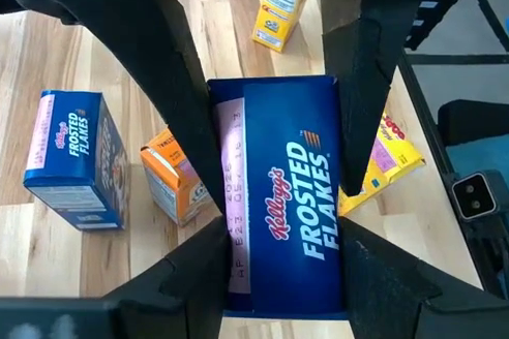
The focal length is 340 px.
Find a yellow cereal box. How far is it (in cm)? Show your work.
Position in the image: (283, 1)
Edges: (260, 6), (297, 20)
Size in pixels = √((297 − 260)² + (20 − 6)²) = 40 px
Physical size ≈ 4.7 cm
Depth = focal length × physical size ÷ size in pixels = 340 × 4.7 ÷ 40 = 40.0 cm
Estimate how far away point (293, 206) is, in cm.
9.1
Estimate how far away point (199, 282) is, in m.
0.065
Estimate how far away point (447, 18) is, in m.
1.854
